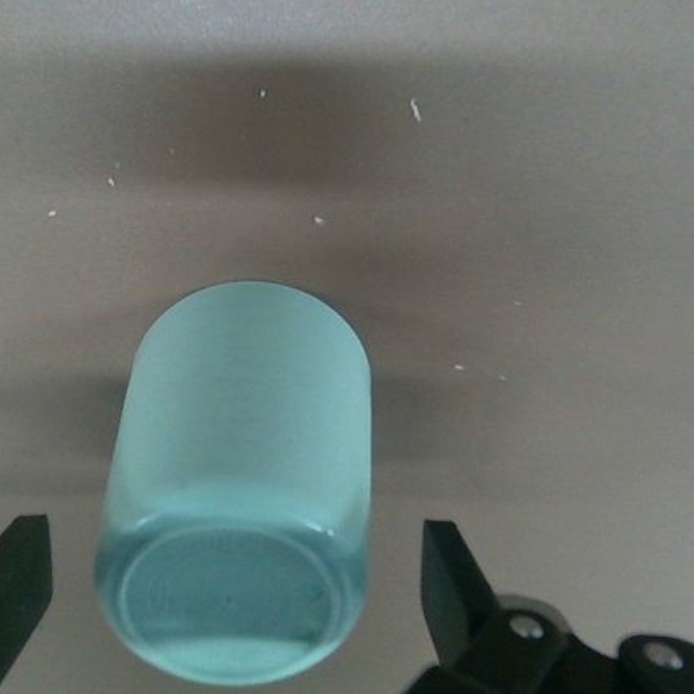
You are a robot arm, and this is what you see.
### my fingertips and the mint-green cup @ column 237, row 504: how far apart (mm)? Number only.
53

